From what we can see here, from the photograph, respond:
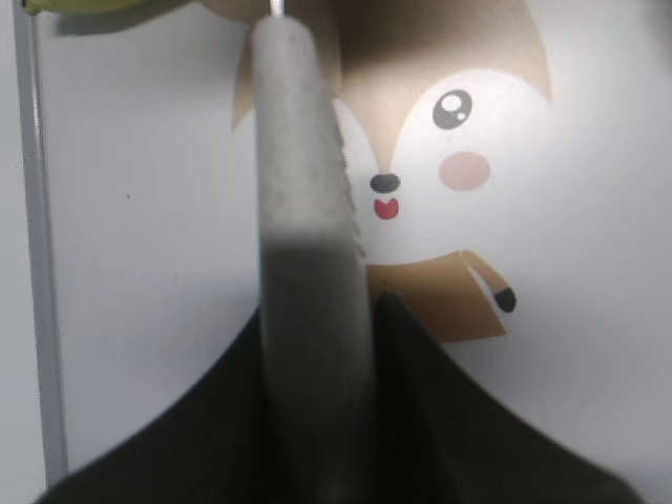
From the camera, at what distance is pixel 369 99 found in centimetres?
14.2

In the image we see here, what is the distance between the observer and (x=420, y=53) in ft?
0.455

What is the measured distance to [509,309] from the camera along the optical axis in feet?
0.458

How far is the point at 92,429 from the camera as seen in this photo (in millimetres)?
167

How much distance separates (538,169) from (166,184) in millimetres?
106

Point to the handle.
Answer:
[299,159]

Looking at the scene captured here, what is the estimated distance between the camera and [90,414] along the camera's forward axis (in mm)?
167

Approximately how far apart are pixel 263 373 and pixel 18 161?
0.433 ft

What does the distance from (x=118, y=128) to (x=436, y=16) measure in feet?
0.324

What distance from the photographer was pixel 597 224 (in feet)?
0.439

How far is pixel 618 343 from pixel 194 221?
12.2 cm

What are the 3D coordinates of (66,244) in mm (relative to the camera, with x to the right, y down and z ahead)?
(-86, 4, 165)

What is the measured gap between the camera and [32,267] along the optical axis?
0.171m

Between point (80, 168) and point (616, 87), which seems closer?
point (616, 87)

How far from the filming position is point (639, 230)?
132 millimetres

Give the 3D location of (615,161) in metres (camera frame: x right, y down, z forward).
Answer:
(0.071, -0.018, 0.132)

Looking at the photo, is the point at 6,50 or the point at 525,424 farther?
the point at 6,50

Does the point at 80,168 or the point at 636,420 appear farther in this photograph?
the point at 80,168
